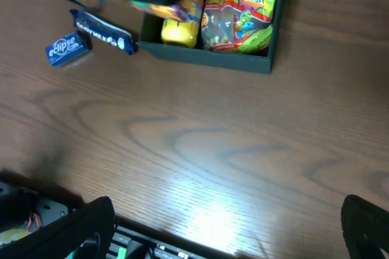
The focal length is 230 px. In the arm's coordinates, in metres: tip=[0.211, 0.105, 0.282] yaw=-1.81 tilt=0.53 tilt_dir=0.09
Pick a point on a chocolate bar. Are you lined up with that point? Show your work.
Chocolate bar: at (104, 32)
Spot straight below the gripper: (257, 162)
Offset right in the picture ≈ -0.268 m
Offset up in the picture ≈ 0.224 m
Picture right, in the arm's axes = (cos(yaw), sin(yaw)) = (cos(-1.81), sin(-1.81)) = (-0.237, -0.972)
Picture up, in the arm's axes = (-sin(yaw), cos(yaw)) = (0.972, -0.237)
Move = offset right × picture right + offset up × picture up = -0.268 × (-0.237, -0.972) + 0.224 × (0.972, -0.237) = (0.281, 0.207) m
Goal = tip + move = (0.211, 0.105) + (0.281, 0.207) = (0.492, 0.312) m
Length of the move = √(0.281² + 0.207²) = 0.349 m
Lined up (within 0.02 m)? 0.349 ≥ 0.02, so no
